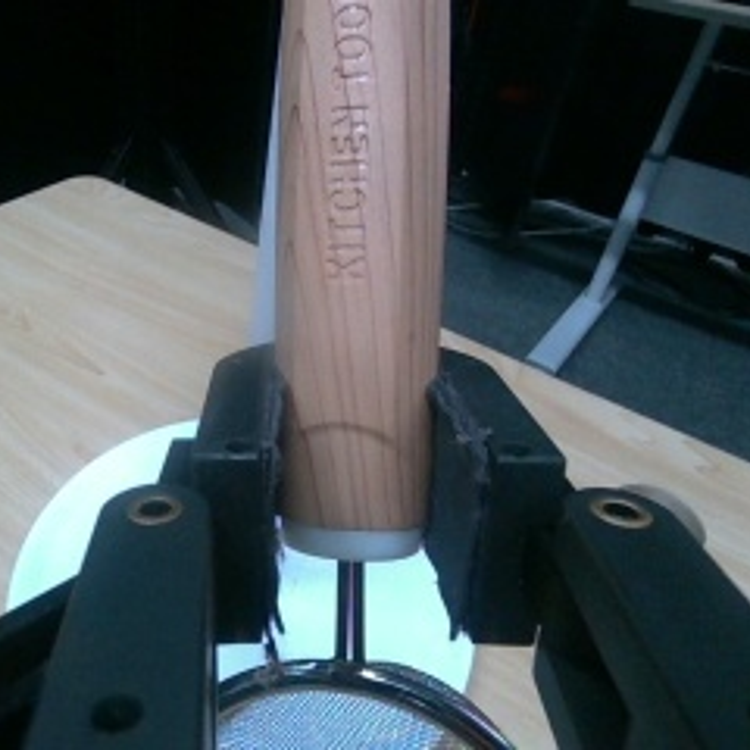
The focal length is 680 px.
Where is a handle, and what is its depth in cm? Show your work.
Location: (367, 51)
Edges: (278, 277), (437, 280)
Apparent span = sqrt((437 - 278)**2 + (280 - 277)**2) = 159 px
Real span ~ 2.2 cm
Depth = focal length * real span / apparent span = 680 * 2.2 / 159 = 9.4 cm
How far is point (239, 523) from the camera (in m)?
0.08
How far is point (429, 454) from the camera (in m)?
0.10
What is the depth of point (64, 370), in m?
0.43
